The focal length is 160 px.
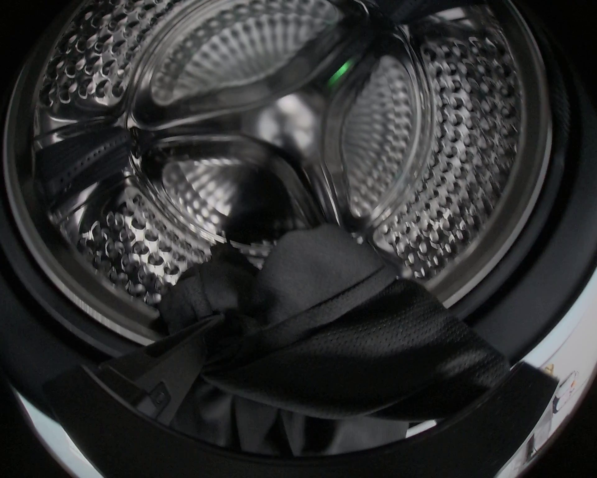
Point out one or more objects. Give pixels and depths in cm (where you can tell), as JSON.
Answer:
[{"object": "drum", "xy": [249, 124], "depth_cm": 18.6}, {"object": "black garment", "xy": [348, 349]}]

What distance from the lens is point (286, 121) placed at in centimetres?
18.5

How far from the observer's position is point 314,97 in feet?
0.535

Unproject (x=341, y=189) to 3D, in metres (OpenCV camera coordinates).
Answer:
(0.073, -0.082, 0.259)

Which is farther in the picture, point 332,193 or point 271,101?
point 332,193

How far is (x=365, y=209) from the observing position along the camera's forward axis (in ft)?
0.946

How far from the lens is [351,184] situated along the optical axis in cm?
25.9

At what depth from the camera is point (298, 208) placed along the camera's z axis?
0.267 m

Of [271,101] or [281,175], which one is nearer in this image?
[271,101]

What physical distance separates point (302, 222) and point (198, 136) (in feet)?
0.710

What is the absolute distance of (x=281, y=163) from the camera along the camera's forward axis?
226 millimetres

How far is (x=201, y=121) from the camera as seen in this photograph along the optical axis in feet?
0.573

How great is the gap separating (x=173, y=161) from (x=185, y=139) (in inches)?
1.77

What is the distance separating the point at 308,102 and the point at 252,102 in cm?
7.2

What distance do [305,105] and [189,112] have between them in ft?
0.529

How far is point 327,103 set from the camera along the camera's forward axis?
6.63 inches

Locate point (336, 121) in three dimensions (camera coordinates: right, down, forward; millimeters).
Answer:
(52, -159, 186)
